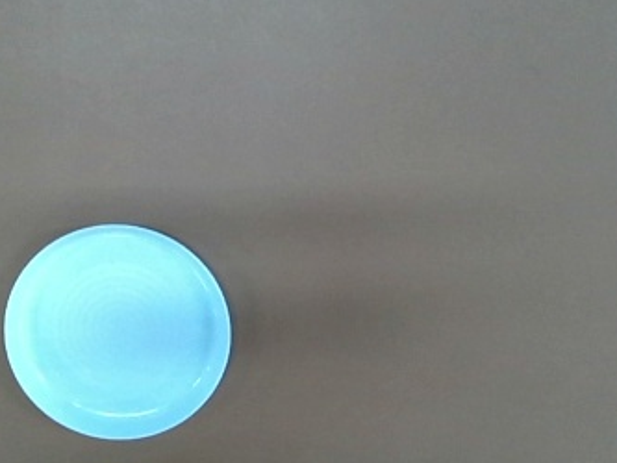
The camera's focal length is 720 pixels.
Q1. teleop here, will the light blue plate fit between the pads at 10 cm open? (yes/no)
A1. no

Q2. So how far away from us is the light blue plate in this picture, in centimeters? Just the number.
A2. 60.3

